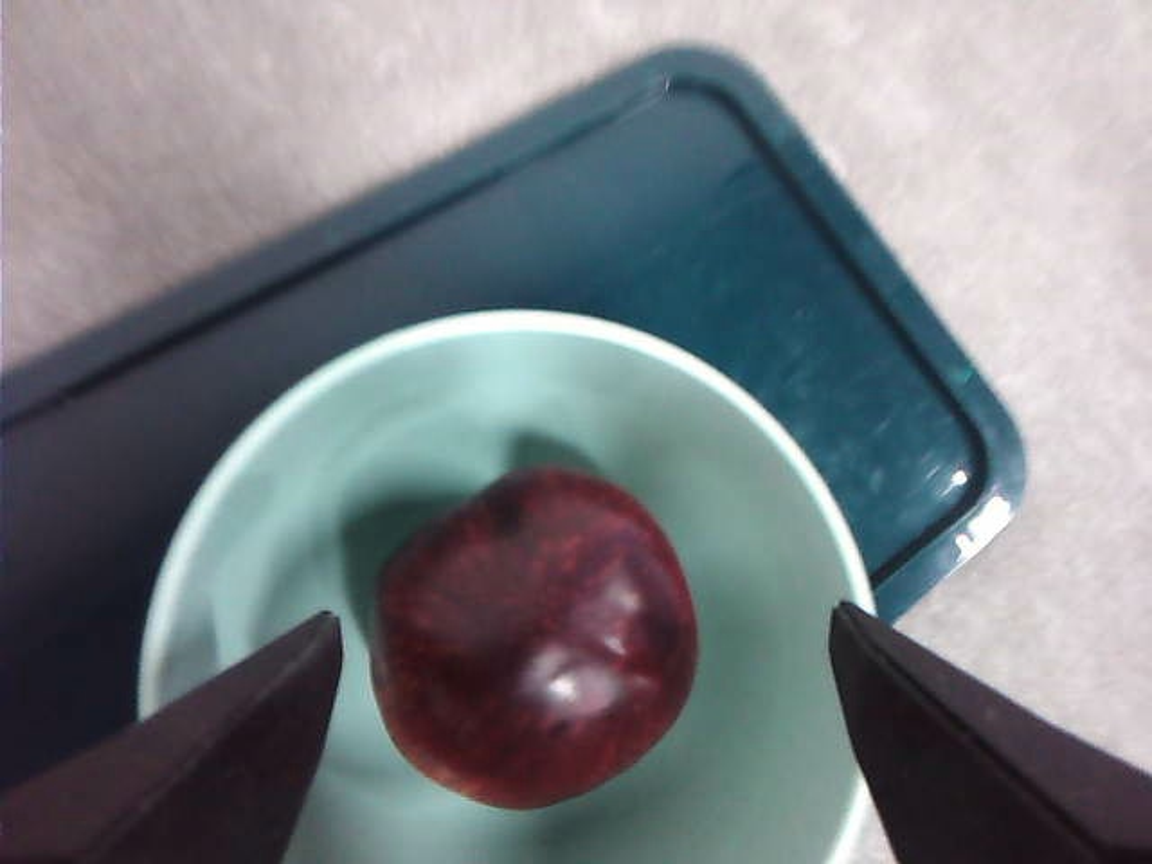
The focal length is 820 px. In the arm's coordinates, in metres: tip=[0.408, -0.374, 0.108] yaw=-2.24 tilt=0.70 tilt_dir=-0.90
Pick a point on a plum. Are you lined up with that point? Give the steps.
Plum: at (535, 638)
Where the gripper would land if it went straight down: (578, 637)
Error right in the image: about -0.008 m
Error up in the image: about 0.000 m
Image right, in the arm's axes = (cos(yaw), sin(yaw)) = (cos(-2.24), sin(-2.24)) = (-0.620, -0.784)
Image up, in the arm's axes = (-sin(yaw), cos(yaw)) = (0.784, -0.620)
Move = error right * image right + error up * image up = -0.008 * (-0.620, -0.784) + 0.000 * (0.784, -0.620) = (0.005, 0.006) m
New position = tip + move = (0.408, -0.374) + (0.005, 0.006) = (0.413, -0.368) m
Distance to move = sqrt(0.005^2 + 0.006^2) = 0.008 m
Lined up (within 0.02 m)? 0.008 < 0.02, so yes
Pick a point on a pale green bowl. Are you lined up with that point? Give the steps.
Pale green bowl: at (756, 522)
Where the gripper would land if it went straight down: (578, 637)
Error right in the image: about 0.039 m
Error up in the image: about 0.025 m
Image right, in the arm's axes = (cos(yaw), sin(yaw)) = (cos(-2.24), sin(-2.24)) = (-0.620, -0.784)
Image up, in the arm's axes = (-sin(yaw), cos(yaw)) = (0.784, -0.620)
Move = error right * image right + error up * image up = 0.039 * (-0.620, -0.784) + 0.025 * (0.784, -0.620) = (-0.005, -0.046) m
New position = tip + move = (0.408, -0.374) + (-0.005, -0.046) = (0.403, -0.420) m
Distance to move = sqrt((-0.005)^2 + (-0.046)^2) = 0.046 m
Lined up (within 0.02 m)? 0.046 >= 0.02, so no
